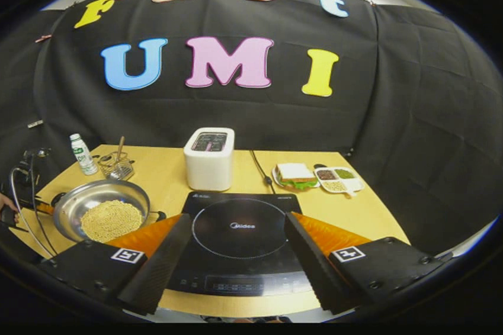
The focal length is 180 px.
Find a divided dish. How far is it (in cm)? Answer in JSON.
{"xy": [338, 180], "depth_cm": 51.1}
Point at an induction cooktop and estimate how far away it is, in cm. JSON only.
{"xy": [236, 237], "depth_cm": 31.0}
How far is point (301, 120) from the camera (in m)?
0.795
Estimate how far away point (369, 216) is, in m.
0.357
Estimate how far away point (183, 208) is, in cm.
38.2
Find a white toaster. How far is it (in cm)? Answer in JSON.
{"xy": [209, 158], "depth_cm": 42.4}
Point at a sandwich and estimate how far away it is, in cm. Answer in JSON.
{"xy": [294, 174], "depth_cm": 49.6}
